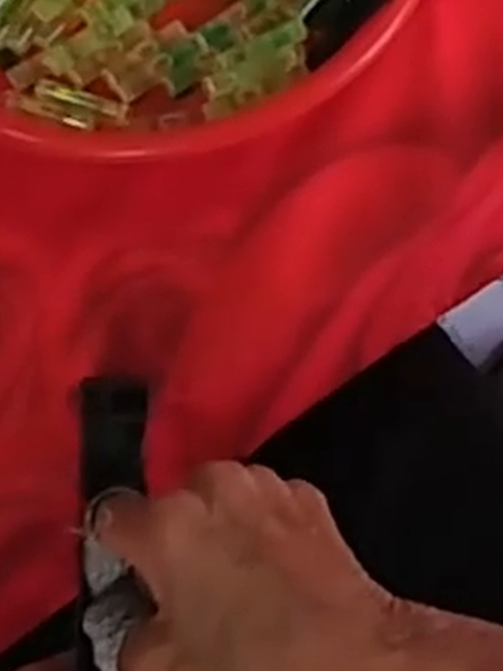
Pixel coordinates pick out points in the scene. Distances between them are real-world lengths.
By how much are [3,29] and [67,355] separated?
15.3cm

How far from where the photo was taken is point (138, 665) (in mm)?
360

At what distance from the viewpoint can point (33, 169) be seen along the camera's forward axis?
0.473 m

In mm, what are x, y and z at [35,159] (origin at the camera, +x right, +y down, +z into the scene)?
(-88, -73, 474)

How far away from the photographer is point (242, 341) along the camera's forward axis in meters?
0.451

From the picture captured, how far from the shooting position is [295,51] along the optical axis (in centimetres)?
46.9

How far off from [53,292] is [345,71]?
0.151 m

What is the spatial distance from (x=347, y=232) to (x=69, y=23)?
15.1 cm

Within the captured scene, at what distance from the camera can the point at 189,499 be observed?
356 mm

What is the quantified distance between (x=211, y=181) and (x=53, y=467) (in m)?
0.129

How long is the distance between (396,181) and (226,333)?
0.309 feet

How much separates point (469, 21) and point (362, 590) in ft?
0.841

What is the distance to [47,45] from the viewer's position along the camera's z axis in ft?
1.597

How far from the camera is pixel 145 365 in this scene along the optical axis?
0.443m

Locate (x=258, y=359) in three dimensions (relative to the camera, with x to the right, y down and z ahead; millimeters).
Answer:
(3, 9, 455)

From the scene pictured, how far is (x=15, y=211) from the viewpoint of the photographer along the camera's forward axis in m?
0.472

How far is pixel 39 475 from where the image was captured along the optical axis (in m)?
0.446

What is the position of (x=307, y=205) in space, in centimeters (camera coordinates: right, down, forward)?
(2.3, -5.3, 46.1)
